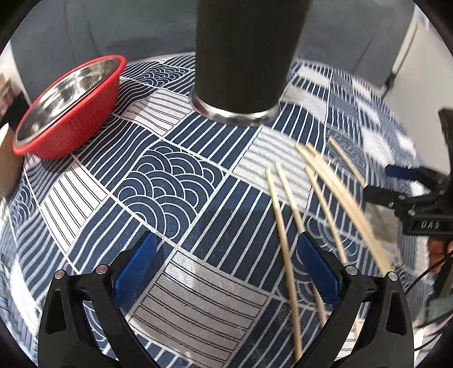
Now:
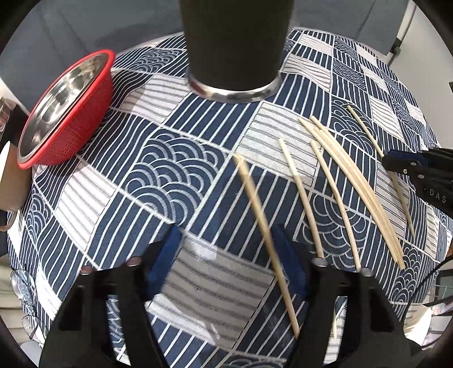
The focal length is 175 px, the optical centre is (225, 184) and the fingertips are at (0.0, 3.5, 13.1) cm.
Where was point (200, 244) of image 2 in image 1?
[192, 260]
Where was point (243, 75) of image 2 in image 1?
[246, 97]
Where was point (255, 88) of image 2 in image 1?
[255, 112]
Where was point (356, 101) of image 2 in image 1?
[349, 132]
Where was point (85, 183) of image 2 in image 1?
[76, 184]
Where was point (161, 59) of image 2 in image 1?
[168, 75]
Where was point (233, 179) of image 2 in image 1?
[229, 198]
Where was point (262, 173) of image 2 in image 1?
[258, 194]
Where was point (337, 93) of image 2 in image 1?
[331, 124]
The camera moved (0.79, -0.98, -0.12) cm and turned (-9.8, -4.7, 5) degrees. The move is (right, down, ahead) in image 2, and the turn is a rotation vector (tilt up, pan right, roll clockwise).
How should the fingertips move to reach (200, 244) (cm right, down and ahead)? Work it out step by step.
In image 1: (192, 260)
Lens distortion: too large to triangulate
Depth: about 12.1 cm
Right of the camera: about -1.8 cm
Down from the camera: about 4.4 cm
Offset = (right, down, depth) - fingertips = (-1.8, 4.4, 12.1) - (0.0, 3.5, 13.1) = (-1.8, 0.9, -1.0) cm
Would the fingertips close on that exact spot? yes
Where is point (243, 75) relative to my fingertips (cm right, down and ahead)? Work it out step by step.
In image 1: (246, 97)
Lens distortion: too large to triangulate
Depth: about 14.0 cm
Right of the camera: about 1.7 cm
Down from the camera: about -10.3 cm
Offset = (right, down, depth) - fingertips = (1.7, -10.3, 14.0) - (0.0, 3.5, 13.1) = (1.7, -13.8, 0.9) cm
Would the fingertips close on that exact spot? no
